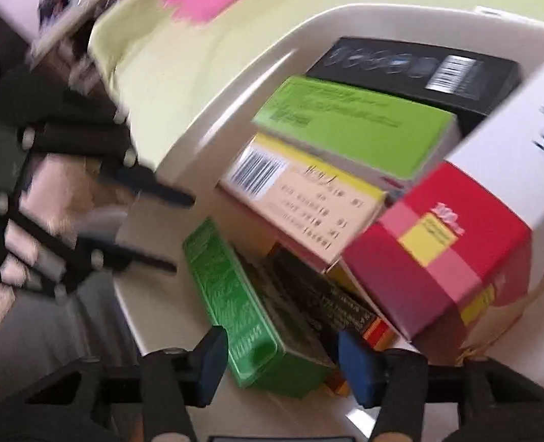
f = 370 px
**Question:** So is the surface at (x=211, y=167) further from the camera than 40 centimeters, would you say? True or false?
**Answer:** False

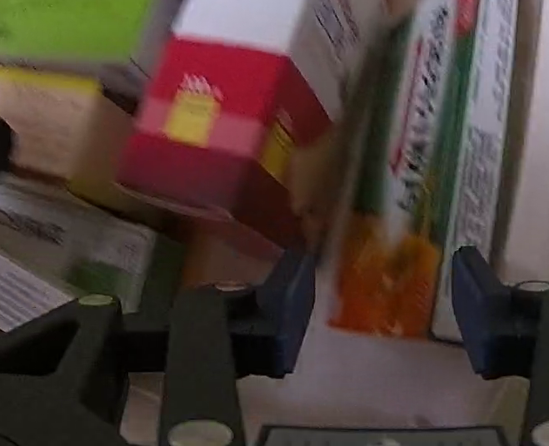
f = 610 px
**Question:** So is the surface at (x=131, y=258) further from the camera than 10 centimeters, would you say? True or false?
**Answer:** True

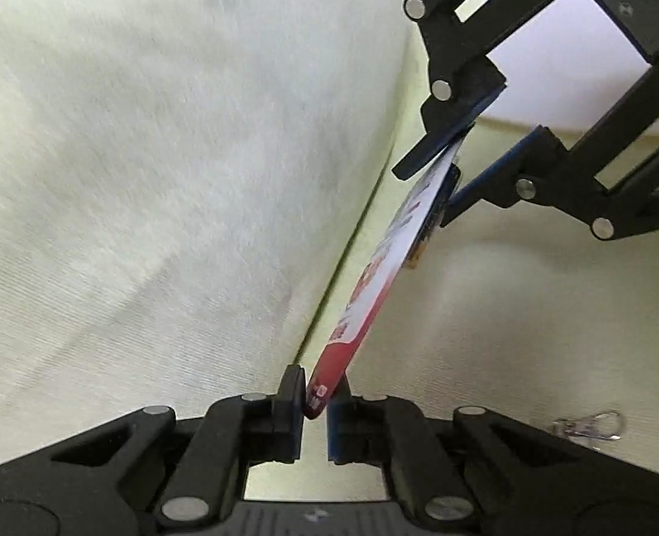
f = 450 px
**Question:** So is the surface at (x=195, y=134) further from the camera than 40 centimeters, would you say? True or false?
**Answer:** False

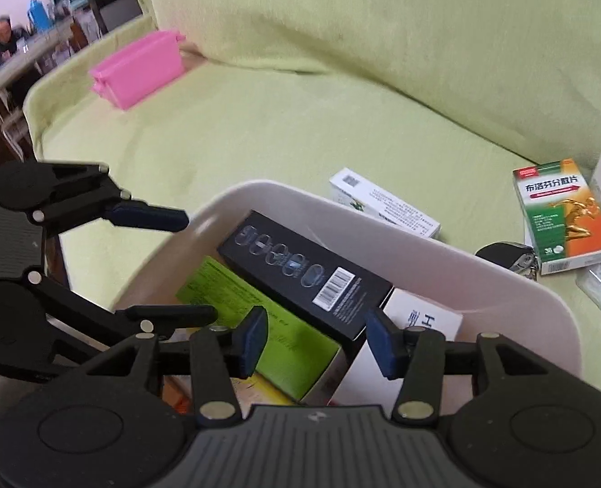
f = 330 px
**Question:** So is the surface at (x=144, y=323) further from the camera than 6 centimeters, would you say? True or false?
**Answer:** True

